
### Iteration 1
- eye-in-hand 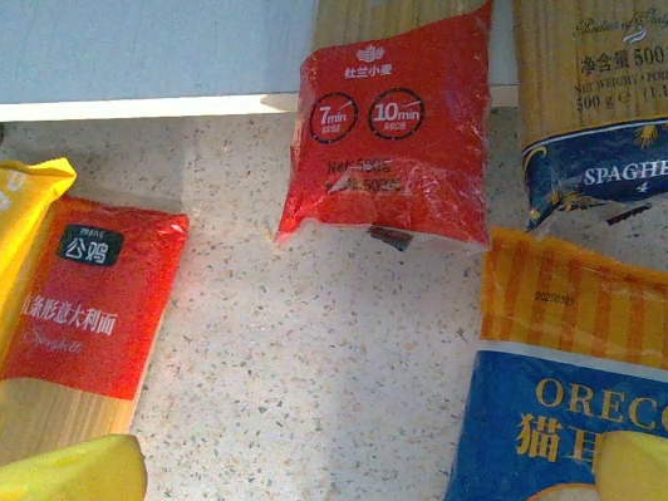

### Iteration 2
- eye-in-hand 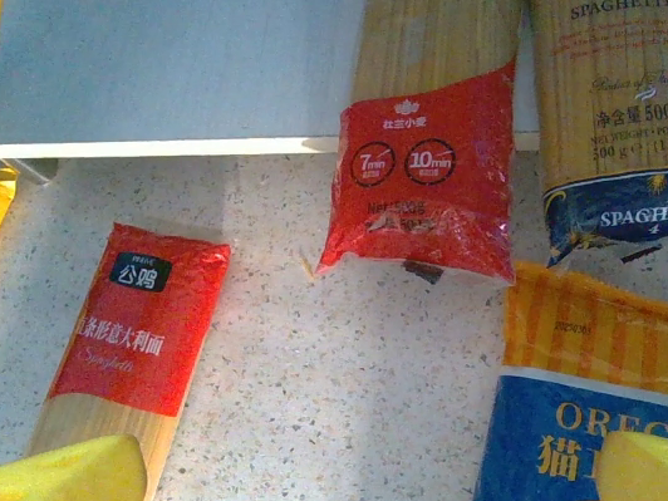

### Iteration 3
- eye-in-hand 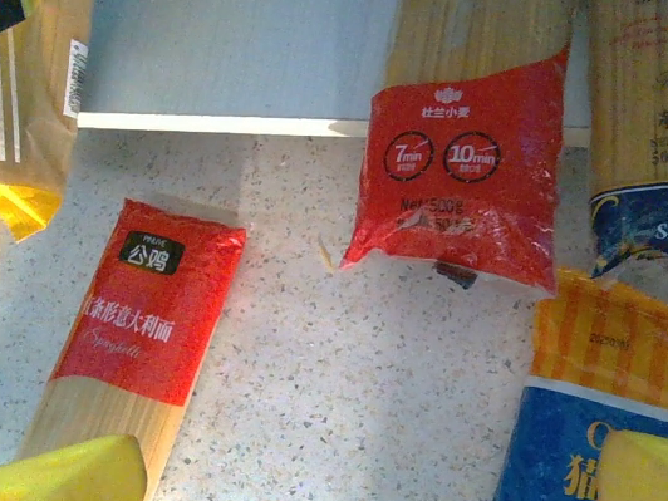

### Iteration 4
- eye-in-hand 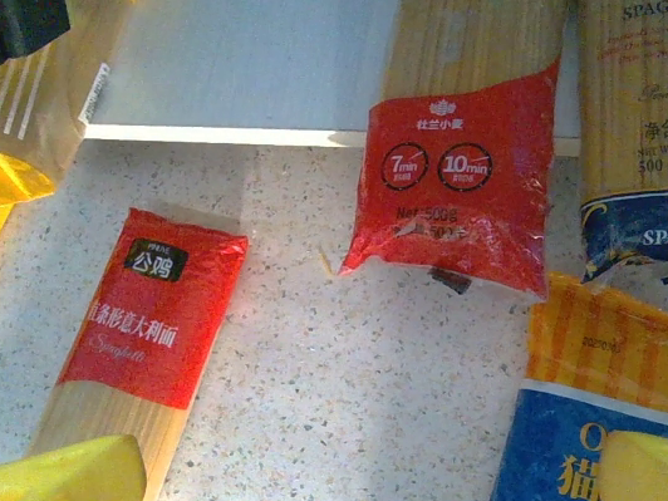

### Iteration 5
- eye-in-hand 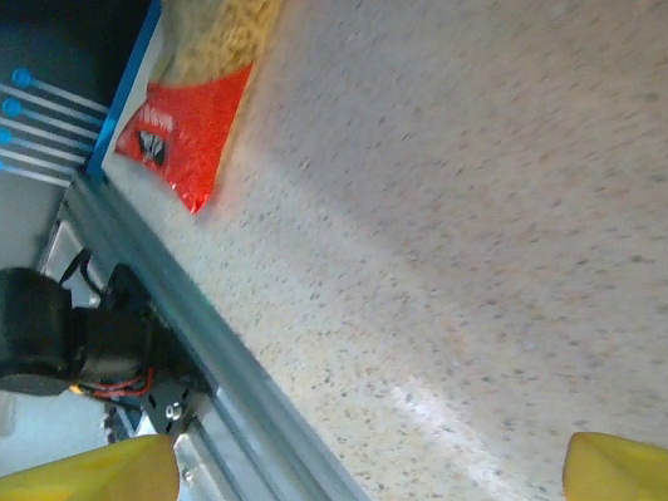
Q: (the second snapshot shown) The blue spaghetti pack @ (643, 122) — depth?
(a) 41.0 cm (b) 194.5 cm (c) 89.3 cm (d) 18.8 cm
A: (d)
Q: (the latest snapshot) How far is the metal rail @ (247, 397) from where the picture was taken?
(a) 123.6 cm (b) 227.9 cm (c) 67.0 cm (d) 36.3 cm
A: (d)
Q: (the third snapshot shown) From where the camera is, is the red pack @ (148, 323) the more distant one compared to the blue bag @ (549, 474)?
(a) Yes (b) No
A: (a)
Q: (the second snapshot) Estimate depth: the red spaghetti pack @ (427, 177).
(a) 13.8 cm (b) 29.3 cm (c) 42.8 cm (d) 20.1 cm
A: (d)
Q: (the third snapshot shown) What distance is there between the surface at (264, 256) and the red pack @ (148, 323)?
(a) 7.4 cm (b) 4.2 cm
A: (a)
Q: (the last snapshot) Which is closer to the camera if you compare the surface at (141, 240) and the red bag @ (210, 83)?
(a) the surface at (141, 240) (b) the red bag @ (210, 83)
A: (b)
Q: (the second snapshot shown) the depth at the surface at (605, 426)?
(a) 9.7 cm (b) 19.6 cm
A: (b)
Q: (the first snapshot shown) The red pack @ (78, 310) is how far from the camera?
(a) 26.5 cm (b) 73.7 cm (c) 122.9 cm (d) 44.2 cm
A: (a)
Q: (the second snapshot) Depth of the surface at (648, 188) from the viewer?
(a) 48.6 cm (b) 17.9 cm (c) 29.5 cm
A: (b)
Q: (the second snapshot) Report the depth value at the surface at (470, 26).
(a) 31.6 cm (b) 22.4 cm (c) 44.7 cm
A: (b)
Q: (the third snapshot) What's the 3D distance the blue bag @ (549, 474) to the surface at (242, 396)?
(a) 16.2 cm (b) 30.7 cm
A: (a)
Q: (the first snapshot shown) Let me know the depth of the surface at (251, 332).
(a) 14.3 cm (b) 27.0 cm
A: (b)
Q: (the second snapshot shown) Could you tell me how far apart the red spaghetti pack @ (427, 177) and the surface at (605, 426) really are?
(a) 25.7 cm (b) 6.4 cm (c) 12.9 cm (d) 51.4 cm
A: (c)
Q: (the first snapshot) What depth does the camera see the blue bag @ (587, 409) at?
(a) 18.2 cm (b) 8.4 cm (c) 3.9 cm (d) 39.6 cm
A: (a)
